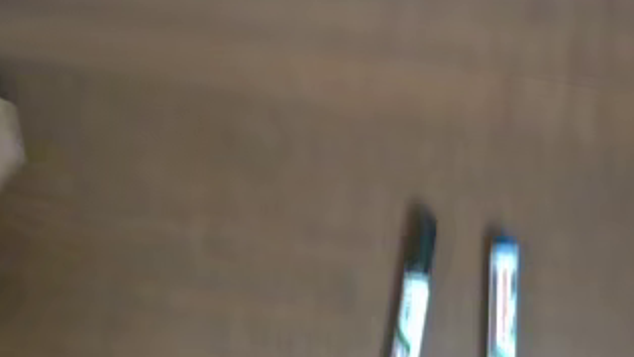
Depth estimate for the spot at pixel (x=334, y=39), please. Round it.
About 16 inches
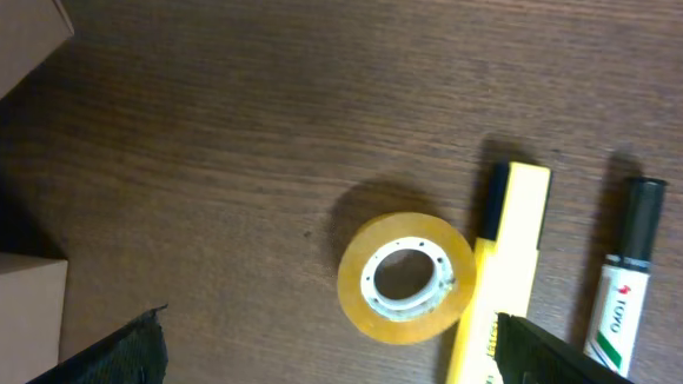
Depth estimate for the spot at pixel (x=405, y=345), please. Round it.
About 7 inches
